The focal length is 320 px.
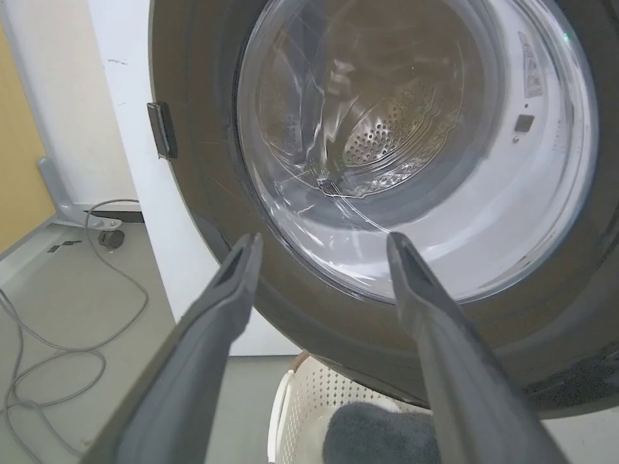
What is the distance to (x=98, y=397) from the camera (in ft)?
1.91

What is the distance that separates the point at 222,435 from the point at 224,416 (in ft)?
0.10

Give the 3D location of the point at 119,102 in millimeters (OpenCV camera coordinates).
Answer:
(-215, -147, 359)

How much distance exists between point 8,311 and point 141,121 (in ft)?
2.34

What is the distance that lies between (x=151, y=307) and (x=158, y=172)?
0.47 m

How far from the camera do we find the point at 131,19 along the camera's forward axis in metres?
0.32

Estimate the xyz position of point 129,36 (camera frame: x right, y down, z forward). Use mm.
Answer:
(-187, -202, 323)

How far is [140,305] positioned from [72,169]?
1.675ft

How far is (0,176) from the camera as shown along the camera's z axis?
2.556 feet

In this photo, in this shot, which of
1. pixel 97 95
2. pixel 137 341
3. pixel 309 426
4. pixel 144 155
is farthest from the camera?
pixel 97 95

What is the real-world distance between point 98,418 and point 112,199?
0.68m

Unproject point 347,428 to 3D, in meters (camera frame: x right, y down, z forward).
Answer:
(0.052, 0.274, 0.436)

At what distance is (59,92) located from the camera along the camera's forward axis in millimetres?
825

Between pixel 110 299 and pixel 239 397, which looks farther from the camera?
pixel 110 299

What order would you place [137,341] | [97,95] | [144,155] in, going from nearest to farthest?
[144,155] → [137,341] → [97,95]

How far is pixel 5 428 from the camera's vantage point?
532 mm

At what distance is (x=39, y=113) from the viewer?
85.6 cm

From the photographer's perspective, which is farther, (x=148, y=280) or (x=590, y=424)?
(x=148, y=280)

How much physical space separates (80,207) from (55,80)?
369 millimetres

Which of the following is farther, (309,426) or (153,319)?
(153,319)

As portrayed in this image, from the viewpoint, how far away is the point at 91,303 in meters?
0.77

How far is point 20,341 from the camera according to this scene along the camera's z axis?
68.4 centimetres

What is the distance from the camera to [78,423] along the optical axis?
54.4 cm
